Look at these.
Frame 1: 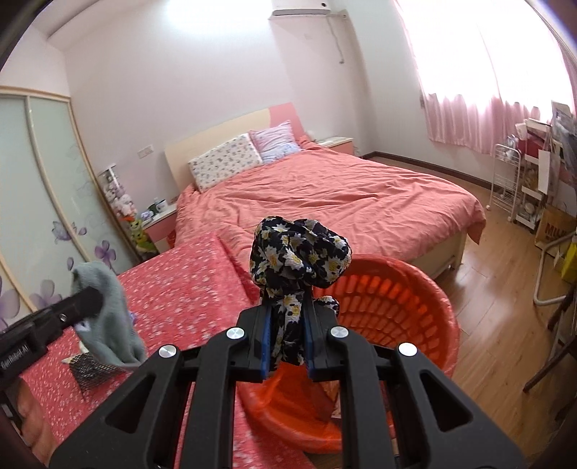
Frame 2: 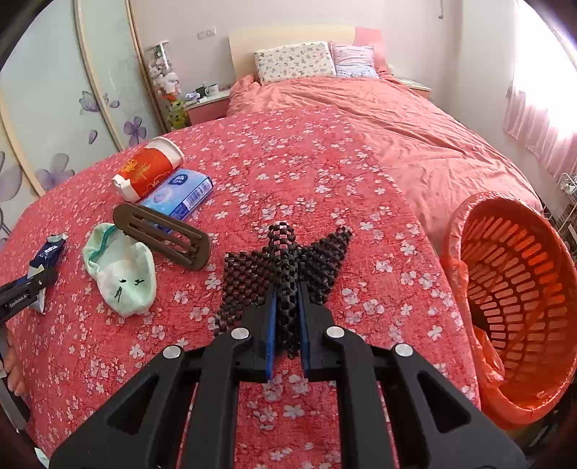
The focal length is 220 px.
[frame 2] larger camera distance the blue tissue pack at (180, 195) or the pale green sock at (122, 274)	The blue tissue pack.
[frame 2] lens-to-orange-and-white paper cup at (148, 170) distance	21.0 centimeters.
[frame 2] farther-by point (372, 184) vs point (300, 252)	5.5 centimeters.
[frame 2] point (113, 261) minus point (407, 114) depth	-79.4 centimeters.
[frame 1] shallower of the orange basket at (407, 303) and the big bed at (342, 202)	The orange basket.
